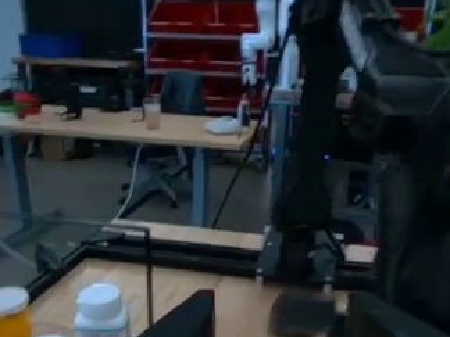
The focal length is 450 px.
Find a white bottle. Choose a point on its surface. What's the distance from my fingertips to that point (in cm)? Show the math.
Where the fingertips would meet: at (289, 316), depth ≈ 11.0 cm
White bottle: at (103, 318), depth ≈ 42.0 cm
Ahead = object depth − fingertip depth = 42.0 − 11.0 = 31.0 cm
Right of the fingertips ≈ -14.5 cm
Down from the fingertips ≈ 5.7 cm
Total distance = √(ahead² + right² + down²) = √(31.0² + (-14.5)² + 5.7²) = 34.7 cm
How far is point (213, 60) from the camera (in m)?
4.76
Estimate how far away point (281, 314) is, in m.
0.27
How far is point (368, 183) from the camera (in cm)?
323.6
